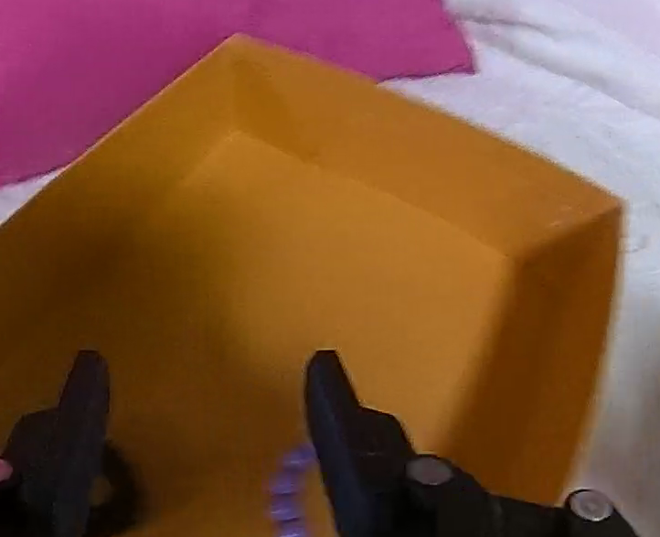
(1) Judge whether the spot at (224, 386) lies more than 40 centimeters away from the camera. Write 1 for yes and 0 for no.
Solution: 0
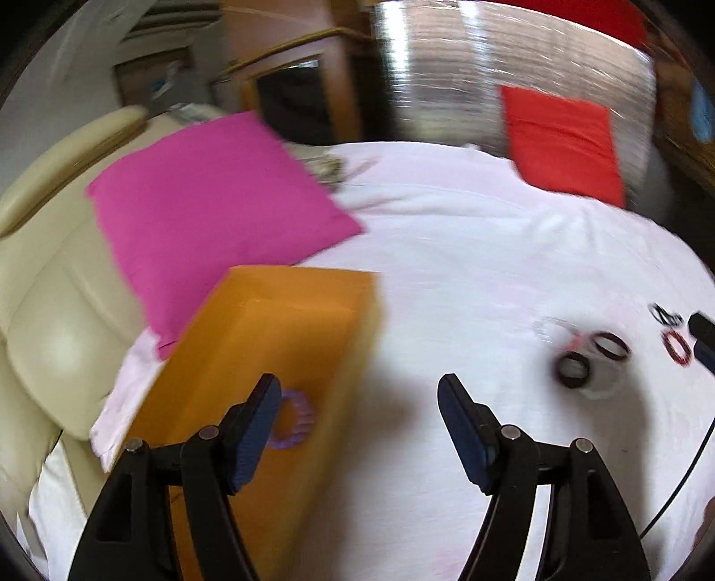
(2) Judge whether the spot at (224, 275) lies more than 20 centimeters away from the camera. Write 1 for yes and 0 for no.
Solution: 1
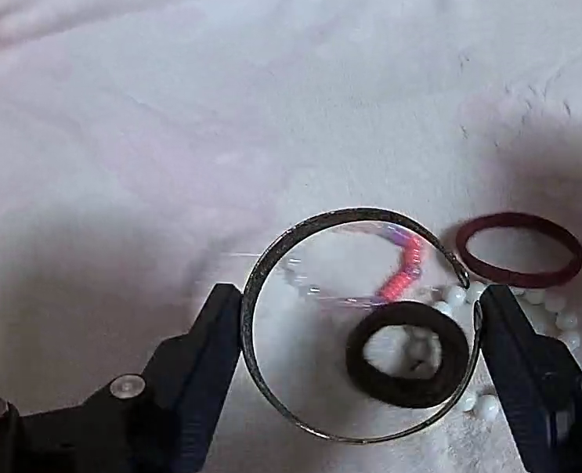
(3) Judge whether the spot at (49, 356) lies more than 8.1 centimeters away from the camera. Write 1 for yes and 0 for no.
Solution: 1
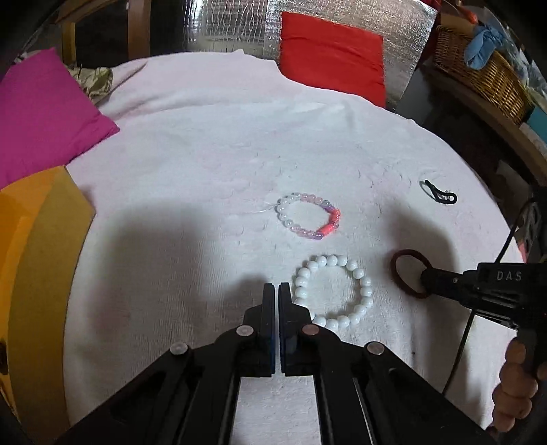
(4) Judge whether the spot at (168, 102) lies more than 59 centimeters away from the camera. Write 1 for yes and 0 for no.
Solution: 0
